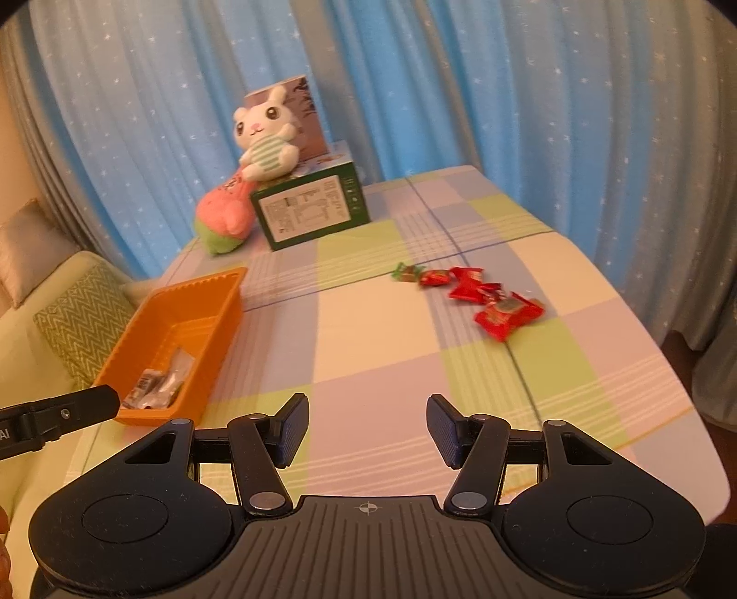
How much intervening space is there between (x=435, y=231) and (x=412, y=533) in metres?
0.56

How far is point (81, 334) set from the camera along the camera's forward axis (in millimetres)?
976

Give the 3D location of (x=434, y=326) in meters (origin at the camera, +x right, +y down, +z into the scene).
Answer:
(0.080, 0.010, 0.409)

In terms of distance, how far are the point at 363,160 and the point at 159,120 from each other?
2.362ft

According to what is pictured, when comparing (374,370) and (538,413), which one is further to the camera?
(374,370)

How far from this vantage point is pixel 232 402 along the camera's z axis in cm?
39.5

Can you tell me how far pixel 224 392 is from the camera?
41.1 cm

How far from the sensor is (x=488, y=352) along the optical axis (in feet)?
1.18

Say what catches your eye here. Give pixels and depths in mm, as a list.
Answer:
- sofa cushion (88, 318): 1011 mm

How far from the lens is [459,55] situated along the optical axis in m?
0.64

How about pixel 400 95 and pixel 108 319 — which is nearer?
pixel 400 95

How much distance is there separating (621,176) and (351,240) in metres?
0.83

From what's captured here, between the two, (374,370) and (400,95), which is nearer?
(374,370)

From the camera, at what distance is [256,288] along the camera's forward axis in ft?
1.88

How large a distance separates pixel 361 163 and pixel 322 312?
52.3 cm

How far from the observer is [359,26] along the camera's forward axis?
0.63 metres

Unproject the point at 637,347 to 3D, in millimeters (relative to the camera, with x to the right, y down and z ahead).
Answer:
(298, 32, 294)

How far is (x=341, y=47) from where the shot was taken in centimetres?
63.3
